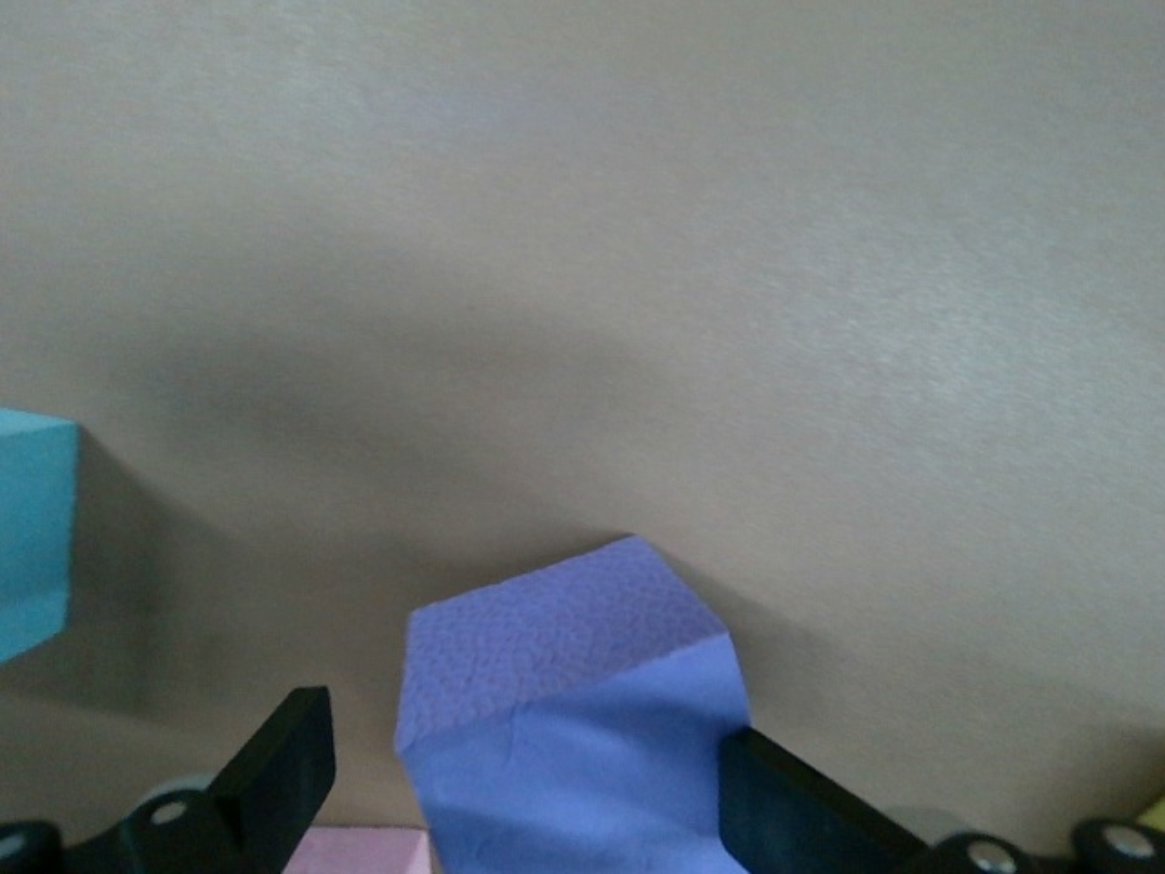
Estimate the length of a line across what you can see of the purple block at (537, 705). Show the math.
True span ≈ 6.4 cm
Opposite edges: (401, 705), (747, 705)
Span in the image = 747 − 401 = 346 px
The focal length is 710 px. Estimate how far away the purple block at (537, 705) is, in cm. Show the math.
Depth = focal length × true span ÷ span in the image = 710 × 6.4 ÷ 346 = 13.1 cm
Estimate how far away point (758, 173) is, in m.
0.16
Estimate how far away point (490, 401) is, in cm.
17.3
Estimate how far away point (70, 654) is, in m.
0.19
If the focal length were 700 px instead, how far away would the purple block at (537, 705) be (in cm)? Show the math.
Depth = focal length × true span ÷ span in the image = 700 × 6.4 ÷ 346 = 12.9 cm
